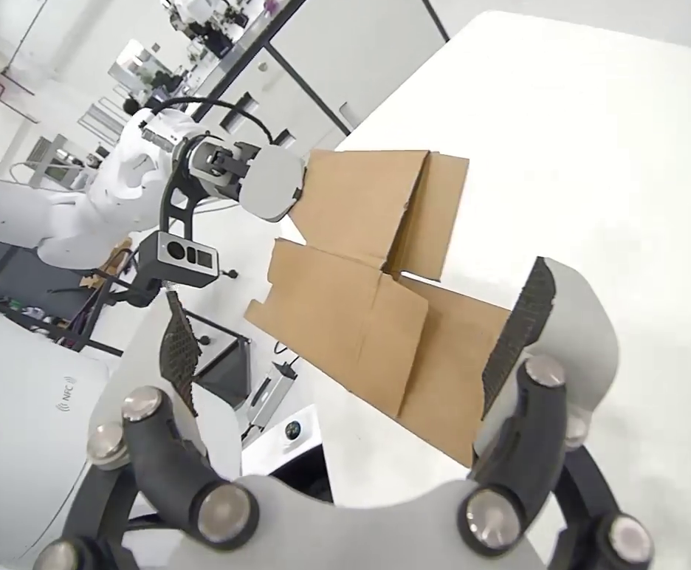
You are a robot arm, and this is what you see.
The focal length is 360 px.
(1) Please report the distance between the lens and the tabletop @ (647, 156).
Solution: 11.9 in
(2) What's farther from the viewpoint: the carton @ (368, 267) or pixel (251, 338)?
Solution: pixel (251, 338)
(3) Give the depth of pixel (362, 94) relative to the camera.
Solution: 36.3 in
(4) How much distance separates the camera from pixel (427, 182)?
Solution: 8.1 in
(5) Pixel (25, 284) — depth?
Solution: 93.0 in
